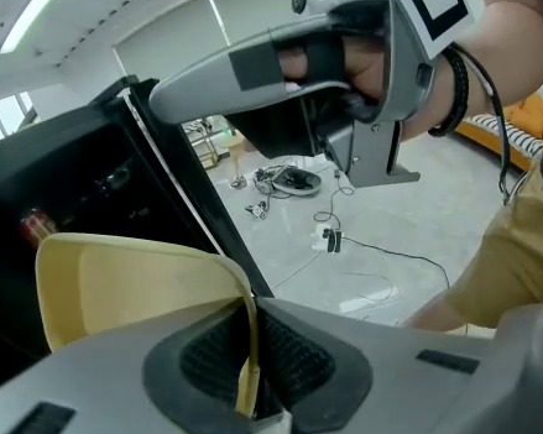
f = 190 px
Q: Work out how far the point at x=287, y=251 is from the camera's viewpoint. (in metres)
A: roughly 1.33 m
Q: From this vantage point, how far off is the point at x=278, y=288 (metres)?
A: roughly 1.13 m
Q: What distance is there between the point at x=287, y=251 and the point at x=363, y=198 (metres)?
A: roughly 0.80 m
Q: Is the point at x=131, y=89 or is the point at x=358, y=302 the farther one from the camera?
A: the point at x=358, y=302
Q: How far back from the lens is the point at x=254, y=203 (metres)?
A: roughly 1.83 m
